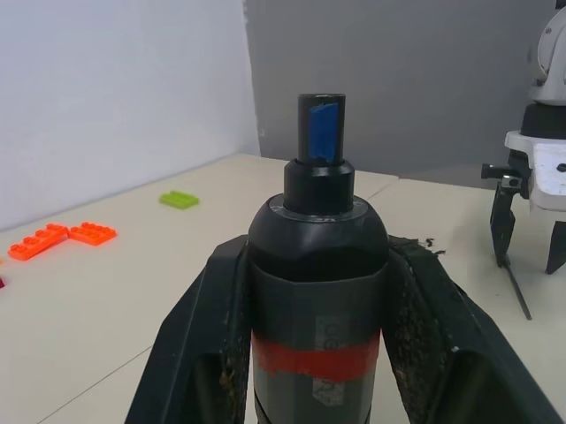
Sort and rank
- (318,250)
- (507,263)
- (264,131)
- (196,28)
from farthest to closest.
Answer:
(264,131) > (196,28) > (507,263) > (318,250)

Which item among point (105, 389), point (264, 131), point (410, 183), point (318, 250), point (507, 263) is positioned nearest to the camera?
point (318, 250)

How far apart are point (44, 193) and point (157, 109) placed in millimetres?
242

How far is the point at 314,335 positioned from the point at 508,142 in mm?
274

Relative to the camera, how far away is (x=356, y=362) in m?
0.081

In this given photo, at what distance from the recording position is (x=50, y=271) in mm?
388

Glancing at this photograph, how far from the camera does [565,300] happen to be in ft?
0.903

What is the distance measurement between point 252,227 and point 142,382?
3.9 centimetres

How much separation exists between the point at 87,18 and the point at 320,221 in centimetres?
62.8

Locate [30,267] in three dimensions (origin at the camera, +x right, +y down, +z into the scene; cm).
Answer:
(-29.2, 6.2, 40.0)

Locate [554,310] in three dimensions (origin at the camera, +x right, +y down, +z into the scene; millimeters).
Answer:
(210, 74, 266)

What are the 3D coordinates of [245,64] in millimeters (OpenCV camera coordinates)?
(-84, -340, 790)

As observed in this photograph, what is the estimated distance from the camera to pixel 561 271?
309 millimetres

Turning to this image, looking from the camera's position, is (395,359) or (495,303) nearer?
(395,359)

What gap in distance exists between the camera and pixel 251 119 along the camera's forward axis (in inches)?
32.70

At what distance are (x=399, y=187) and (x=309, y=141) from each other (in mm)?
497

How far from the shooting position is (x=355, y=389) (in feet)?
0.277

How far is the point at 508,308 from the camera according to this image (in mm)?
272

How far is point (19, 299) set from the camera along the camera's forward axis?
1.116 feet

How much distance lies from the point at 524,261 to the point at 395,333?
12.68 inches

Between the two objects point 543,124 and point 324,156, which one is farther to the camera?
point 543,124

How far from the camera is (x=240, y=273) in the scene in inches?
2.99

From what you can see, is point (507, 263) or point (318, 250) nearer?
point (318, 250)
